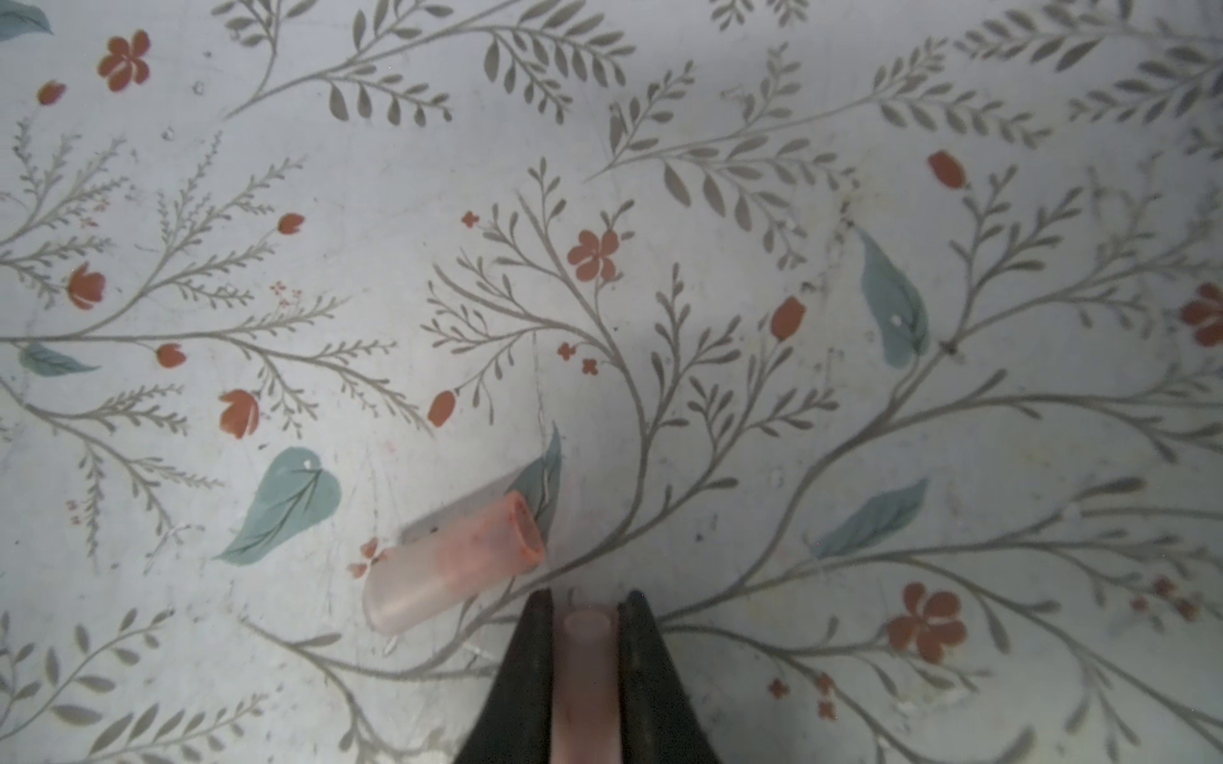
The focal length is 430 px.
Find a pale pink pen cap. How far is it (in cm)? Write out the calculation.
Position in the image: (427, 574)
Edge pixels: (363, 606), (536, 523)
Size in the image = sqrt((536 - 363)^2 + (606 - 523)^2) = 192 px
Real size ≈ 4.4 cm
Depth = focal length * real size / size in the image = 430 * 4.4 / 192 = 9.9 cm
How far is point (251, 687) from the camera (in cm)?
10.1
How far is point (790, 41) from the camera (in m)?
0.106
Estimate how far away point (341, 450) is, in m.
0.105
